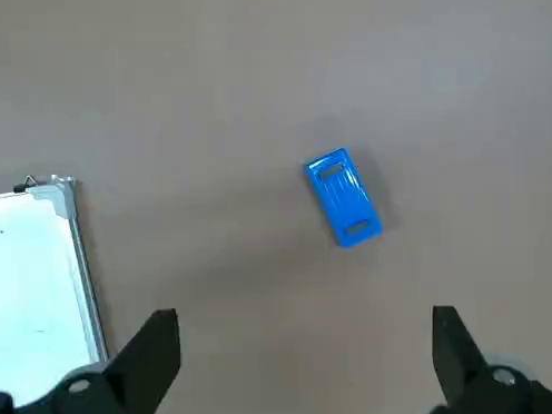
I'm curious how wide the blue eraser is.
The blue eraser: about 2.0 in.
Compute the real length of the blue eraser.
4.2 in.
